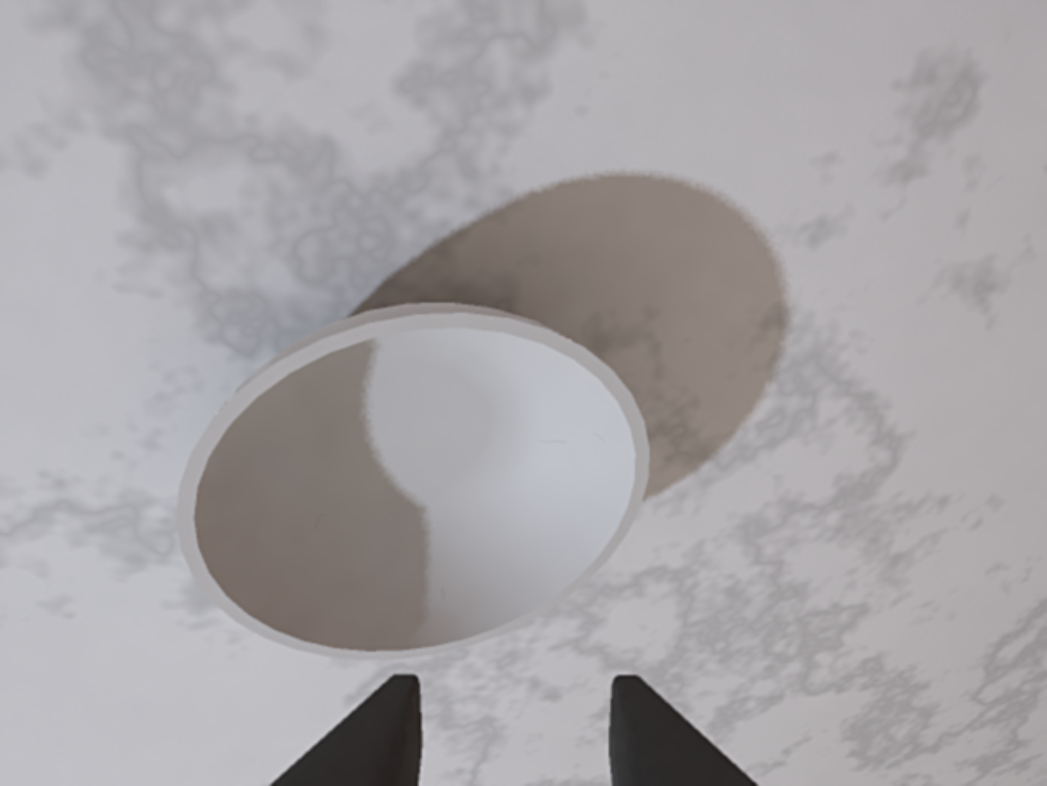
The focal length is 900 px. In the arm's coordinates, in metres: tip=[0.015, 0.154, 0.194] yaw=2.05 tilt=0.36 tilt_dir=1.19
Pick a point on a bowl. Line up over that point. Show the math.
Bowl: at (413, 482)
Where the gripper would land: (388, 231)
Gap right in the image ≈ 0.000 m
Gap up in the image ≈ -0.061 m
Image right, in the arm's axes = (cos(yaw), sin(yaw)) = (cos(2.05), sin(2.05)) = (-0.461, 0.887)
Image up, in the arm's axes = (-sin(yaw), cos(yaw)) = (-0.887, -0.461)
Move = gap right × image right + gap up × image up = 0.000 × (-0.461, 0.887) + (-0.061) × (-0.887, -0.461) = (0.054, 0.028) m
New position = tip + move = (0.015, 0.154) + (0.054, 0.028) = (0.069, 0.182) m
Distance to move = √(0.054² + 0.028²) = 0.061 m
Lined up before moving (within 0.02 m)? 0.061 ≥ 0.02, so no
